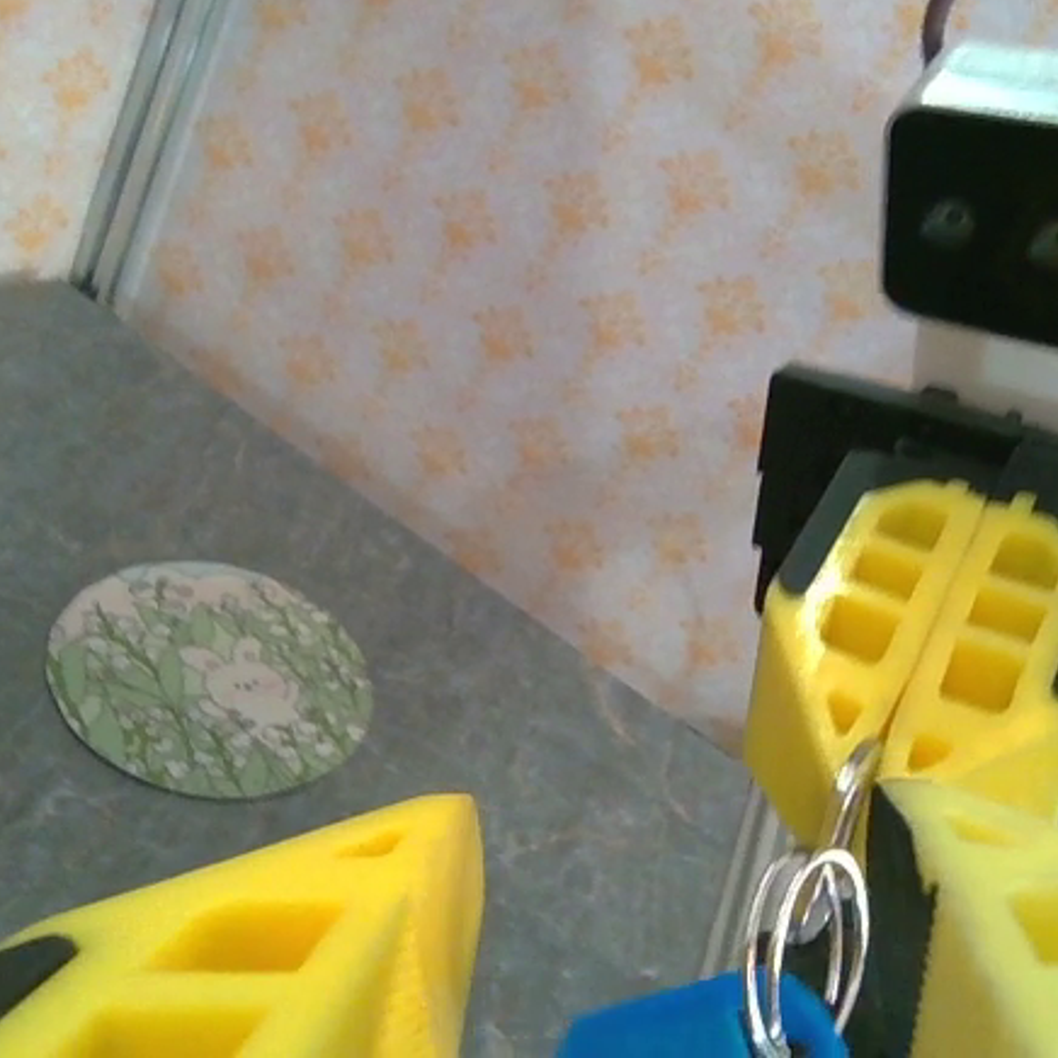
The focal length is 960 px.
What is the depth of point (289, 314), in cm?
82.6
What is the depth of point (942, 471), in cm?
17.0
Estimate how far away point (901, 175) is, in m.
0.157
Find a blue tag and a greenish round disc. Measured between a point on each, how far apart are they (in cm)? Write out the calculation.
Blue tag: at (692, 1020), depth ≈ 9.9 cm
Greenish round disc: at (207, 680), depth ≈ 54.6 cm
Offset in the image plane ≈ 27.4 cm
Depth offset = 54.6 - 9.9 = 44.7 cm
Total distance = sqrt(offset in the image plane^2 + depth offset^2) = sqrt(27.4^2 + 44.7^2) = 52.4 cm
